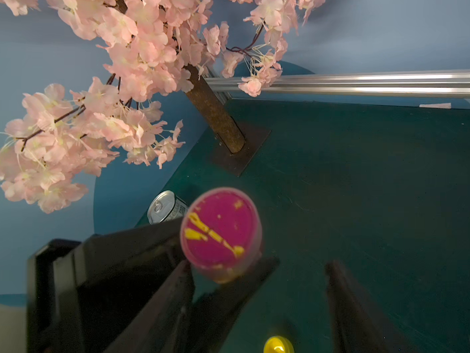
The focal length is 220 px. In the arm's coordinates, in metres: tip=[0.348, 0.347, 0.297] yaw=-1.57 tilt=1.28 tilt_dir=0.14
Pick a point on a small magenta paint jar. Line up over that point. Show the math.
Small magenta paint jar: pixel (220, 228)
Spot straight below the gripper: (353, 351)
Error right in the picture ≈ -0.006 m
Error up in the picture ≈ 0.011 m
Picture right, in the arm's axes = (cos(yaw), sin(yaw)) = (cos(-1.57), sin(-1.57)) = (0.001, -1.000)
Picture up, in the arm's axes = (-sin(yaw), cos(yaw)) = (1.000, 0.001)
Move = error right × picture right + error up × picture up = -0.006 × (0.001, -1.000) + 0.011 × (1.000, 0.001) = (0.011, 0.006) m
Goal = tip + move = (0.348, 0.347) + (0.011, 0.006) = (0.359, 0.353) m
Distance to move = √(0.011² + 0.006²) = 0.013 m
Lined up before moving (within 0.02 m)? 0.013 < 0.02, so yes
